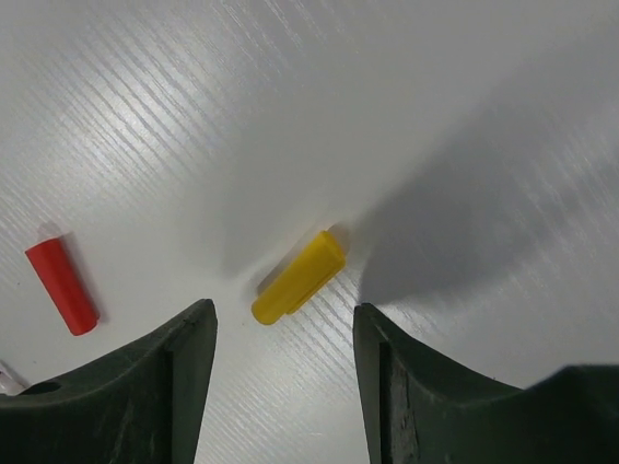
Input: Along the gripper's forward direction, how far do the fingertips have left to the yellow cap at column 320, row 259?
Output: 0.3 in
